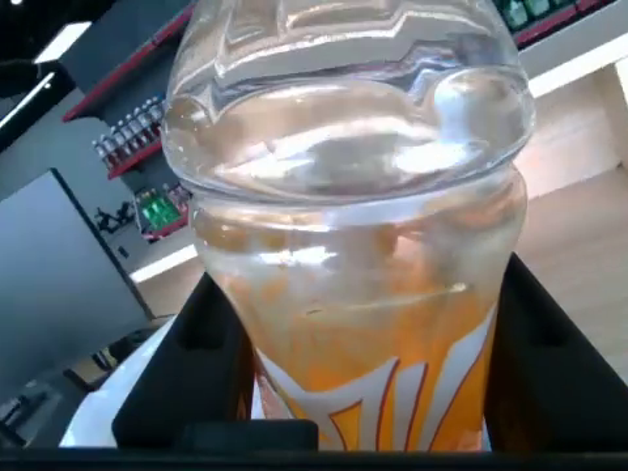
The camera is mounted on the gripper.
Tell me the distance from the camera to the point at (89, 276).
(A) 260.4 cm
(B) 36.3 cm
(C) 135.1 cm
(D) 70.1 cm
Answer: D
Distance between the point at (578, 195) and the point at (89, 276) please
(A) 35.6 cm
(B) 71.8 cm
Answer: B
what is distance of the point at (578, 195) to the camera
(A) 50.0 cm
(B) 104.9 cm
(C) 23.8 cm
(D) 11.4 cm
Answer: A
